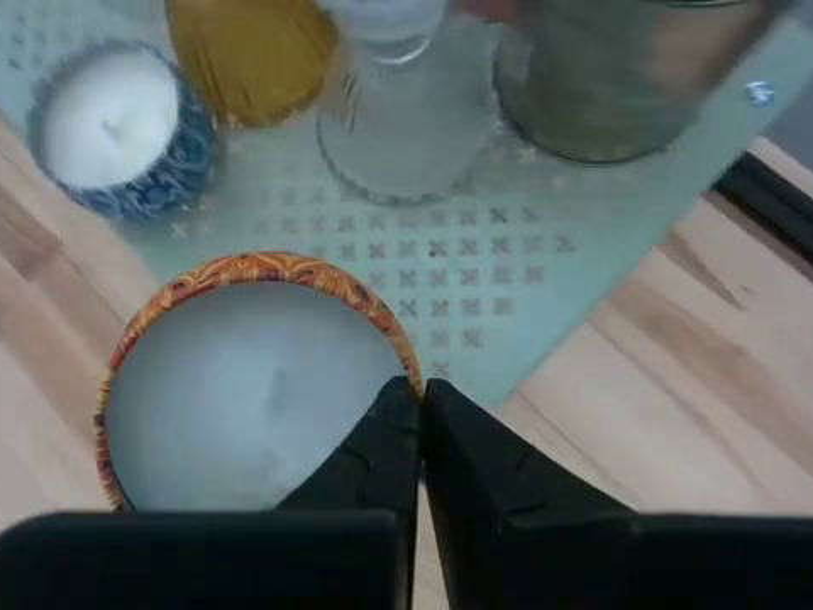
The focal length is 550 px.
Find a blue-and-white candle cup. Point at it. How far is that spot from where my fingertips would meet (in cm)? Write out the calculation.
Where the fingertips would meet: at (420, 402), depth ≈ 10.9 cm
Blue-and-white candle cup: at (121, 121), depth ≈ 19.1 cm
Ahead = object depth − fingertip depth = 19.1 − 10.9 = 8.2 cm
Right of the fingertips ≈ -9.6 cm
Down from the fingertips ≈ -8.4 cm
Total distance = √(ahead² + right² + down²) = √(8.2² + (-9.6)² + (-8.4)²) = 15.2 cm
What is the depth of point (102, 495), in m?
0.369
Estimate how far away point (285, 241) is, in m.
0.212
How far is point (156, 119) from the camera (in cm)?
18.9
